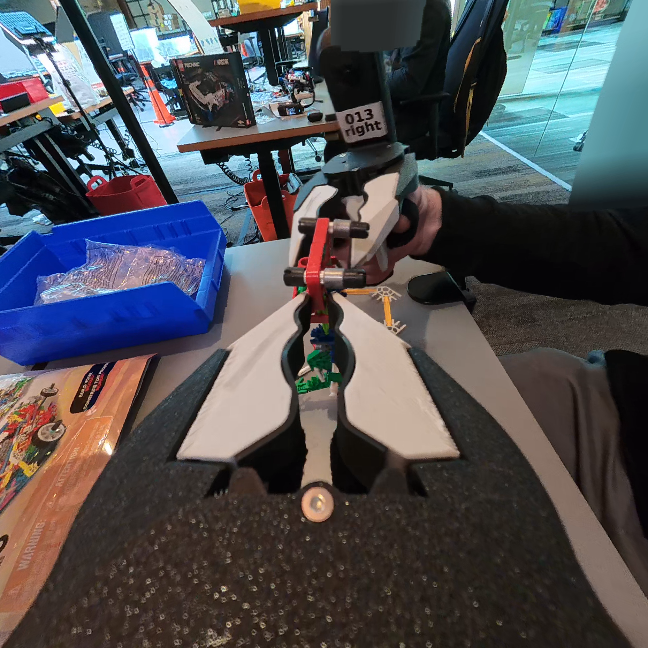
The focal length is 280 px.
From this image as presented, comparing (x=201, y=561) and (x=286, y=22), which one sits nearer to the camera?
(x=201, y=561)

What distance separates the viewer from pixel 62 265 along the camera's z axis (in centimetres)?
48.6

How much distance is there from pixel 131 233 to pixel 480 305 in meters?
1.35

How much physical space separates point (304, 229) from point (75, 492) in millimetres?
314

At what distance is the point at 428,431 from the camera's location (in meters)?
0.07

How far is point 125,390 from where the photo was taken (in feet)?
1.06

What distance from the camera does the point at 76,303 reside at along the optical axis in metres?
0.32

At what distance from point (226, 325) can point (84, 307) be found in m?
0.16

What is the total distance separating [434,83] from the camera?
132.2cm

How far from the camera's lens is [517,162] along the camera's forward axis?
7.460 ft

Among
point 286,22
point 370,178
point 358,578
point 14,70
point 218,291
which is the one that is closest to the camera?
point 358,578

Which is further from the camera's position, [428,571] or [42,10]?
[42,10]

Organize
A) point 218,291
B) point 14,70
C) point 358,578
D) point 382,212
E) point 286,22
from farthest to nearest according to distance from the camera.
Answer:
point 14,70 > point 286,22 > point 218,291 > point 382,212 > point 358,578

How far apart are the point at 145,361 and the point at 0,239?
8.982 feet

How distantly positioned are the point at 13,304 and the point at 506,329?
1.46 m

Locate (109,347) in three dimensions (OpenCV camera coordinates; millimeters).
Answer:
(-297, 32, 389)

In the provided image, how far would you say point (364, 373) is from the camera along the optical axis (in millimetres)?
85

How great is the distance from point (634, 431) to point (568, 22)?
18.507 ft

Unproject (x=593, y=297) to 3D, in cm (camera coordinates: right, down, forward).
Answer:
(34.3, -3.4, 35.7)

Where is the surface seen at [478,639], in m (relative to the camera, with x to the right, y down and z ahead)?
(0.021, 0.042, 0.037)

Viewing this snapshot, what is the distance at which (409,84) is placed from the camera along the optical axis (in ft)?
4.18

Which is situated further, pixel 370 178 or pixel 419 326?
pixel 419 326

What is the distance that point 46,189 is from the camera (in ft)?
7.68
